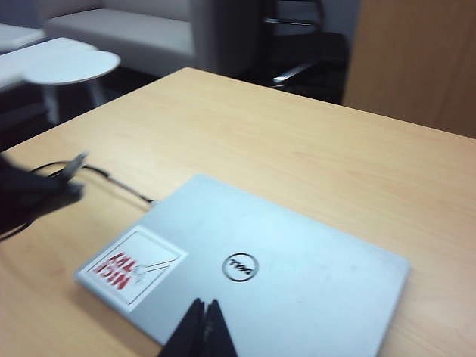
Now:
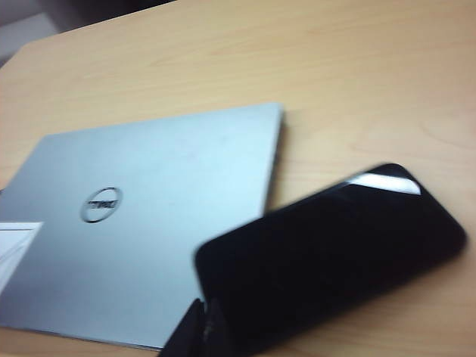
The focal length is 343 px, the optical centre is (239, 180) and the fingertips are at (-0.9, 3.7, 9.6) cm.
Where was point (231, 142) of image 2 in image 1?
[361, 275]
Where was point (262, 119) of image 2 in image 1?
[391, 268]
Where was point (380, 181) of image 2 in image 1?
out of view
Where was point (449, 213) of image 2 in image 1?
out of view
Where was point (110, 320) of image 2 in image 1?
out of view
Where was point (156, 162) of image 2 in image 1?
[292, 255]
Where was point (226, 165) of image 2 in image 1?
[353, 294]
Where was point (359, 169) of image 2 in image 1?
out of view
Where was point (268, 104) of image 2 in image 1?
[399, 257]
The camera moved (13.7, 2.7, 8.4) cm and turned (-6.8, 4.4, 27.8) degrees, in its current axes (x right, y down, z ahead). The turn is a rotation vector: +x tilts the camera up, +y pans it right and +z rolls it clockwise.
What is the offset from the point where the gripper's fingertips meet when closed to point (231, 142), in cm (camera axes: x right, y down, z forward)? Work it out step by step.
Same point in image 1: (361, 275)
Lens distortion: small
Corrected for the turn = (361, 275) rotated by (6.8, -4.4, -27.8) degrees = (351, 174)
Parallax in x = 351 - 231 = 120 px
Pixels from centre = 351 - 239 = 112 px
Depth = (focal length × move right - pixels from centre × move ahead) / parallax = (343 × 13.7 - 112 × 8.4) / 120 = (4699.1 - 940.8) / 120 = 3758.3 / 120 = 31.3 cm
Right of the camera = (x - centre x) × depth / focal length = (231 - 239) × 31.3 / 343 = -0.7 cm
Down from the camera = (y - centre y) × depth / focal length = (142 - 180) × 31.3 / 343 = -3.5 cm
Offset = (right, down, depth) - fingertips = (-0.7, -3.5, 31.3) - (-0.9, 3.7, 9.6) = (0.2, -7.2, 21.7) cm
Would closing now pinch that exact spot? no
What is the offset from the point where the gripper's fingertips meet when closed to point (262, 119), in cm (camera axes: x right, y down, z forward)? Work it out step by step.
Same point in image 1: (391, 268)
Lens distortion: small
Corrected for the turn = (391, 268) rotated by (6.8, -4.4, -27.8) degrees = (373, 154)
Parallax in x = 373 - 262 = 111 px
Pixels from centre = 373 - 239 = 134 px
Depth = (focal length × move right - pixels from centre × move ahead) / parallax = (343 × 13.7 - 134 × 8.4) / 111 = (4699.1 - 1125.6) / 111 = 3573.5 / 111 = 32.2 cm
Right of the camera = (x - centre x) × depth / focal length = (262 - 239) × 32.2 / 343 = 2.2 cm
Down from the camera = (y - centre y) × depth / focal length = (119 - 180) × 32.2 / 343 = -5.7 cm
Offset = (right, down, depth) - fingertips = (2.2, -5.7, 32.2) - (-0.9, 3.7, 9.6) = (3.1, -9.4, 22.6) cm
Would closing now pinch that exact spot? no
